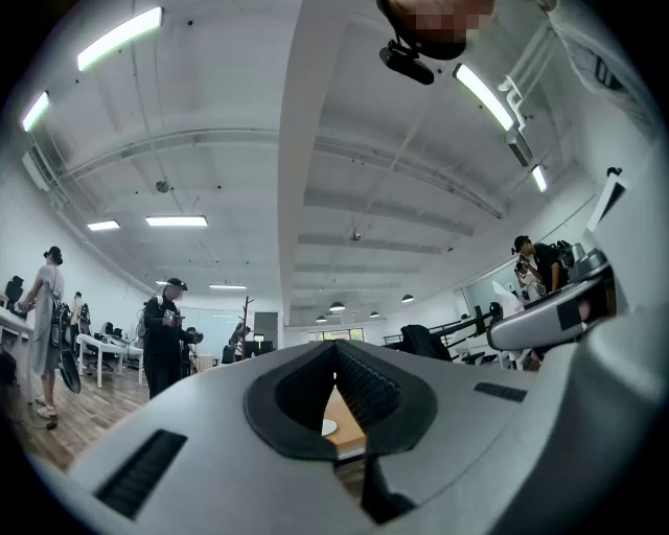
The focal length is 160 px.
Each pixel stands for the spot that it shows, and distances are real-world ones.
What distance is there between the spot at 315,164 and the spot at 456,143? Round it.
That's roughly 2.4 m.
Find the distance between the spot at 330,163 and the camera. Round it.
2.4 m or so.
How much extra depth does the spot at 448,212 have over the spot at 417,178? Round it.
That's about 1.2 m.
